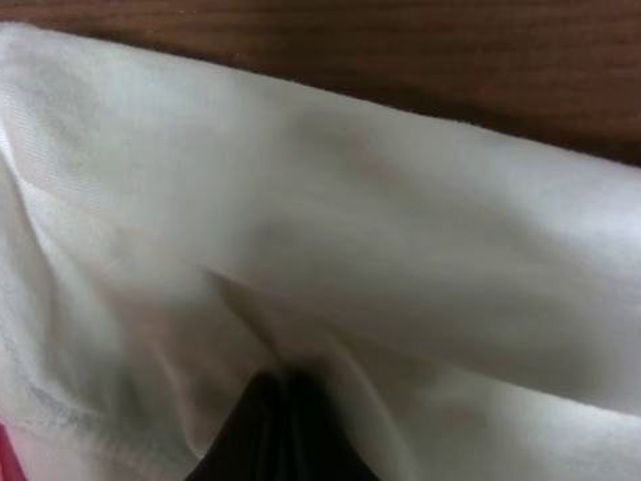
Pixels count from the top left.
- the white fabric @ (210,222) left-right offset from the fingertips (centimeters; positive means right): -1.5
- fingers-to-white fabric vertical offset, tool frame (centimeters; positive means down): -3.0
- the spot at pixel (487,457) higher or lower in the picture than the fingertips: lower
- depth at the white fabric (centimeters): 10.6
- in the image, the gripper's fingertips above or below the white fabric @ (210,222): below
